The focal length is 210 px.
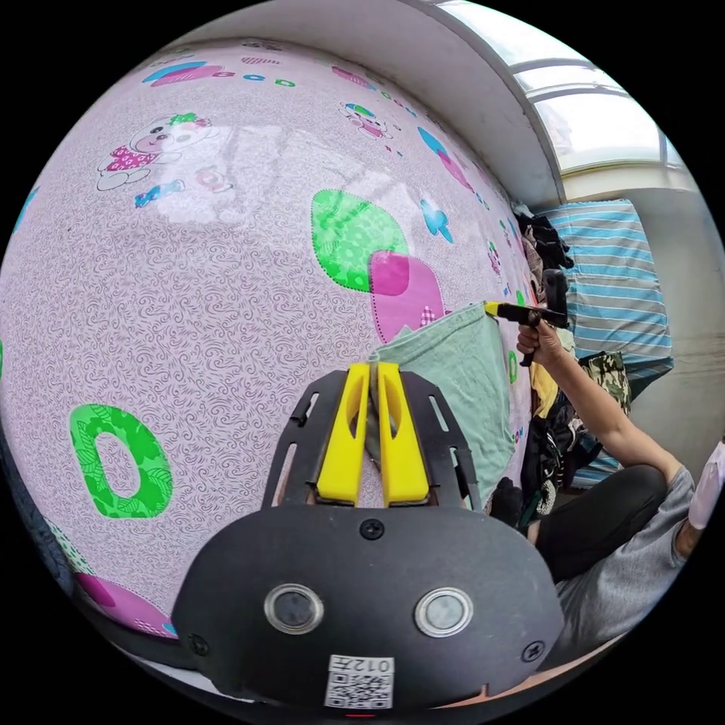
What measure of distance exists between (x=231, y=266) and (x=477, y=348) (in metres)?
0.352

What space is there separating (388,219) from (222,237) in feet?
0.672

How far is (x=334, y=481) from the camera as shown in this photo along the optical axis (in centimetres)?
6.5

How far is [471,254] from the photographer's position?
0.382 metres

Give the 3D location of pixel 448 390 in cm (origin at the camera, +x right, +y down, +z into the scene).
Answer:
(11.1, 2.8, 26.5)

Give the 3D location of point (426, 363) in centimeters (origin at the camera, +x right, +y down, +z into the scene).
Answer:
(7.2, -0.6, 23.9)

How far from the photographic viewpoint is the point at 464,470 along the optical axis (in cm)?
6.7

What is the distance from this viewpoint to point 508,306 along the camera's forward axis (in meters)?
0.315

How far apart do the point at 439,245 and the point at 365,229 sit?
0.529ft

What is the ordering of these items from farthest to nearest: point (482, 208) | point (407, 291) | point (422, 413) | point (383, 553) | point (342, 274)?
point (482, 208) → point (407, 291) → point (342, 274) → point (422, 413) → point (383, 553)

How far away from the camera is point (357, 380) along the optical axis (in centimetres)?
11.0

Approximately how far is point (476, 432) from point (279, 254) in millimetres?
355

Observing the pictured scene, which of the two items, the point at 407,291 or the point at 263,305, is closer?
the point at 263,305

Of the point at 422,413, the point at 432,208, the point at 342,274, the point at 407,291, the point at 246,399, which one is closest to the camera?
the point at 422,413

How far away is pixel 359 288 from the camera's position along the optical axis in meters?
0.206

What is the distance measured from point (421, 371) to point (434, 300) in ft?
0.379

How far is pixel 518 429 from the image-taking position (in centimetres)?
52.7

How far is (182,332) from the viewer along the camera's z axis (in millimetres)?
113

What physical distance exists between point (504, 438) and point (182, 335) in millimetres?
544

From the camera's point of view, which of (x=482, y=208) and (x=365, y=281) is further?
(x=482, y=208)

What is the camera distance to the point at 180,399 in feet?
0.366

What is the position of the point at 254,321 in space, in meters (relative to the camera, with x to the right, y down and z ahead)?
(-0.082, -0.035, 0.146)

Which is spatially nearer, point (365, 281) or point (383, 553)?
point (383, 553)
